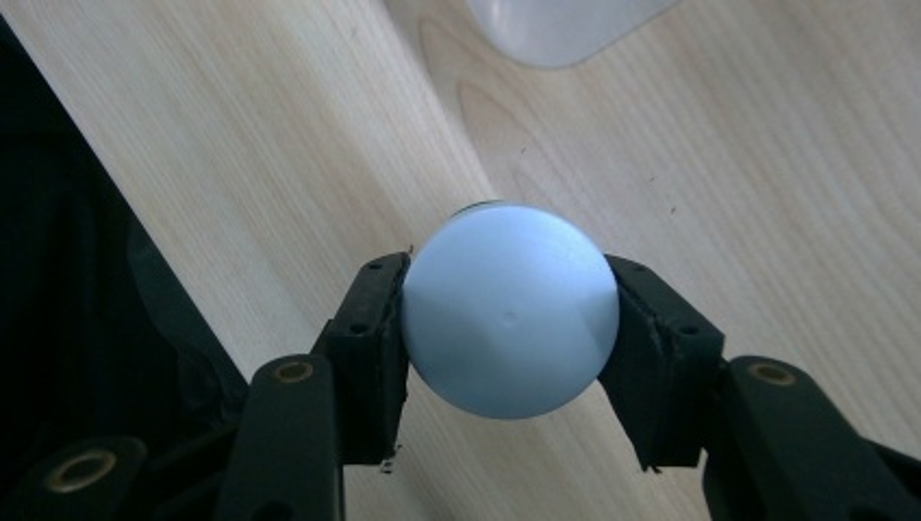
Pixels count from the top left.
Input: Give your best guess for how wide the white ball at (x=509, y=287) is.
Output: about 4.0 cm
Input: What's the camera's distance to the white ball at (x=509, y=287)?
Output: about 8.4 cm
